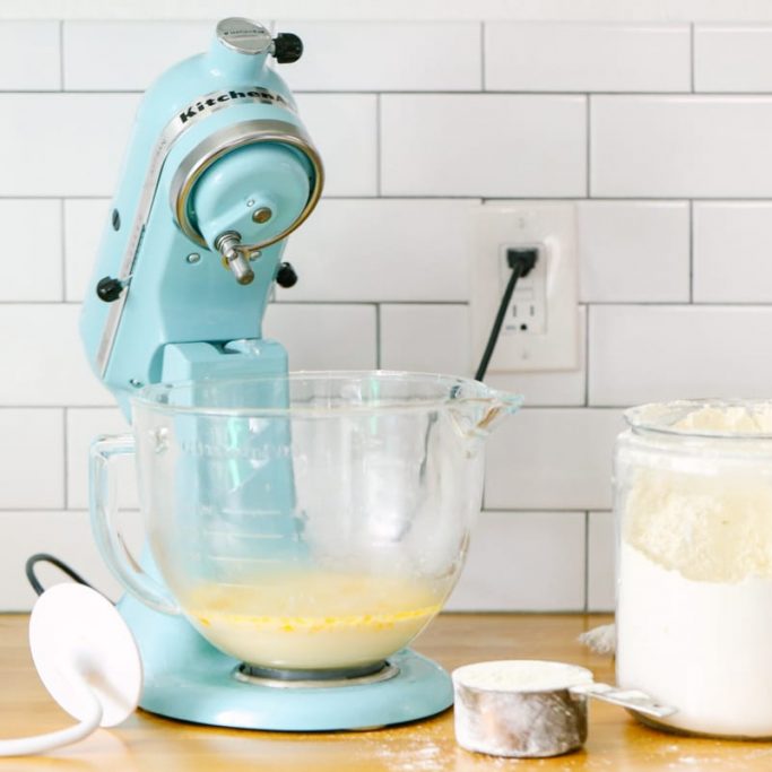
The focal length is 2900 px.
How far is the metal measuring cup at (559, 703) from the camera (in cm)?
183.9
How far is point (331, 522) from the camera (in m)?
1.882
